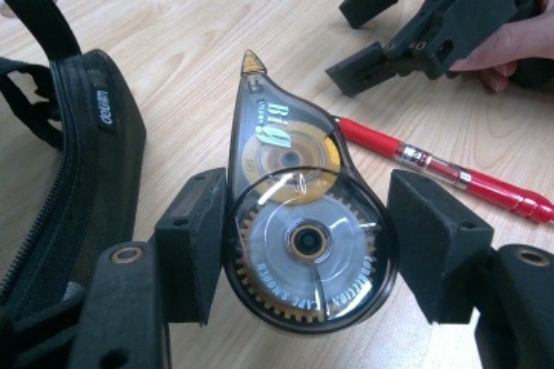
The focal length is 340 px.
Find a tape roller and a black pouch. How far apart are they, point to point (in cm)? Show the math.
Tape roller: pixel (310, 248), depth ≈ 8.9 cm
Black pouch: pixel (83, 223), depth ≈ 10.0 cm
Gap across the image ≈ 6.7 cm
Depth gap = 10.0 - 8.9 = 1.1 cm
Total distance = sqrt(gap across the image^2 + depth gap^2) = sqrt(6.7^2 + 1.1^2) = 6.8 cm
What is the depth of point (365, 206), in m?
0.09
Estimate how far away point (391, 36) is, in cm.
27.1
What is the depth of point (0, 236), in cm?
17.7
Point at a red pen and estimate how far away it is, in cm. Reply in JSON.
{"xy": [516, 199], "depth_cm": 17.8}
